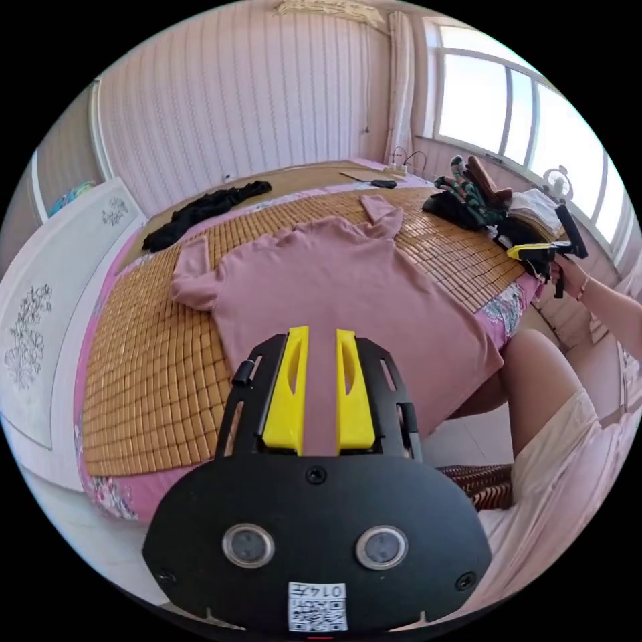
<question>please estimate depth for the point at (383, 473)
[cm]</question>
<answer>4.5</answer>
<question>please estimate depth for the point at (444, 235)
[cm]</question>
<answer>52.3</answer>
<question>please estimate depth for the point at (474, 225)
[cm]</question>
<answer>53.5</answer>
